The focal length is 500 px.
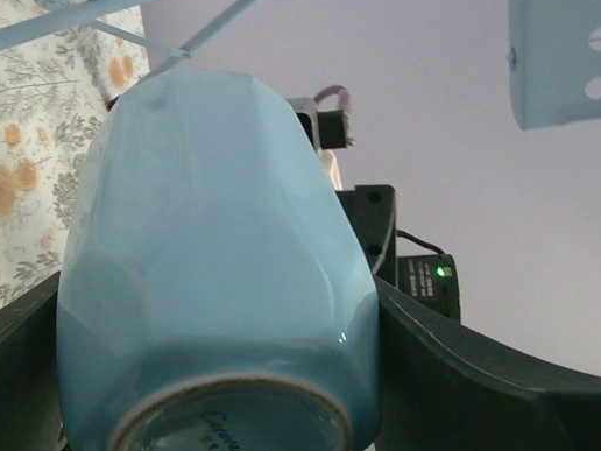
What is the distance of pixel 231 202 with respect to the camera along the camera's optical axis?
0.347ft

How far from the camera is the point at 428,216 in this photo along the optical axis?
0.797 metres

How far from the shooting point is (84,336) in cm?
9.0

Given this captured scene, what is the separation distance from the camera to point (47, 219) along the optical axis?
0.460 m

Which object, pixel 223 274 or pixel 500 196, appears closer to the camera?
pixel 223 274

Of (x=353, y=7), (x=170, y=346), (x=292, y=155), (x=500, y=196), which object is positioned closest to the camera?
(x=170, y=346)

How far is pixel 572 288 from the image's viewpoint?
0.800m

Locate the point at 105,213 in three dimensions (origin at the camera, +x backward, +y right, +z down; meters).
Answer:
(-0.106, -0.043, -0.003)

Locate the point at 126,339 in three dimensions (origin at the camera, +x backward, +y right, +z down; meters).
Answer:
(-0.086, -0.031, 0.020)

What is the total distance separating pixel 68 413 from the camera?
0.295 ft

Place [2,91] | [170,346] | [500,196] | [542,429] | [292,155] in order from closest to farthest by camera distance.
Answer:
[542,429]
[170,346]
[292,155]
[2,91]
[500,196]

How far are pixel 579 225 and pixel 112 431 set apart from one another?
0.807m

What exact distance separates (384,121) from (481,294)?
0.306 meters

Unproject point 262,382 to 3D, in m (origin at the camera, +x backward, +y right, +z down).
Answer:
(-0.089, -0.007, 0.028)

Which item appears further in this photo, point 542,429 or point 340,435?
point 340,435

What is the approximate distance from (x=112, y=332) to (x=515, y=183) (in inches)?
30.06

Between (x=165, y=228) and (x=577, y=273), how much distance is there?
816mm

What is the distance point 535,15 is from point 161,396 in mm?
475

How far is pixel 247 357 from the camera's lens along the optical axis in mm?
88

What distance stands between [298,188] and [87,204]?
5.1 centimetres

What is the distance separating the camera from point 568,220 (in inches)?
30.41

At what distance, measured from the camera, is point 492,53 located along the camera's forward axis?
72.0cm

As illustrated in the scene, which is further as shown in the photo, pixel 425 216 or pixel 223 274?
pixel 425 216
